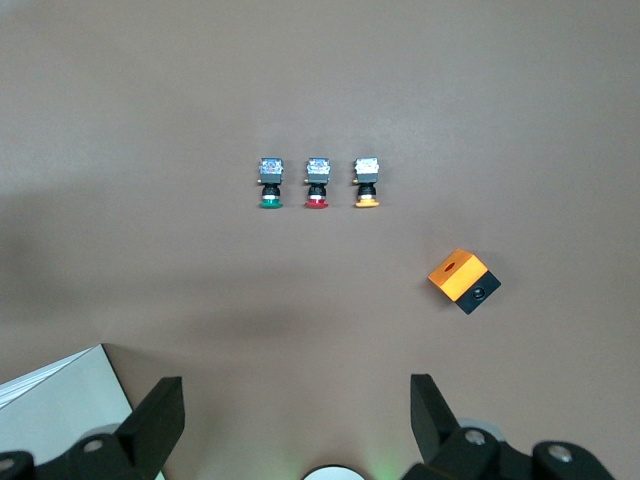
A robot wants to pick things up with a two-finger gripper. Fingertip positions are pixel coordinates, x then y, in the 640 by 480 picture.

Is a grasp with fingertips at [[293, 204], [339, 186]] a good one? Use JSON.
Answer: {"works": true}

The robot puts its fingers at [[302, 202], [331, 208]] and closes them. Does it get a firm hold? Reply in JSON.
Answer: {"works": true}

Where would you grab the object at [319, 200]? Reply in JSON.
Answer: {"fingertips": [[301, 182], [334, 183]]}

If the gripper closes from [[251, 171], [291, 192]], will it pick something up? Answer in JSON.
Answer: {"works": true}

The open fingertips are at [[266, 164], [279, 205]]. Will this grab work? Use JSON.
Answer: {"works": false, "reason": "too_narrow"}

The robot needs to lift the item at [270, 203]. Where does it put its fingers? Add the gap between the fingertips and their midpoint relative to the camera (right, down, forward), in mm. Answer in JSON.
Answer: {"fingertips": [[256, 183], [288, 184]], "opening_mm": 53, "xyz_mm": [-82, -95, 640]}

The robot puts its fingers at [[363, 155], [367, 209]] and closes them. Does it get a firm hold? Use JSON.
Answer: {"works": true}

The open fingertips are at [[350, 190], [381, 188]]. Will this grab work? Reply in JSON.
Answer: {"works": true}

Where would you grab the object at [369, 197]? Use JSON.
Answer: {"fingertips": [[349, 183], [381, 181]]}

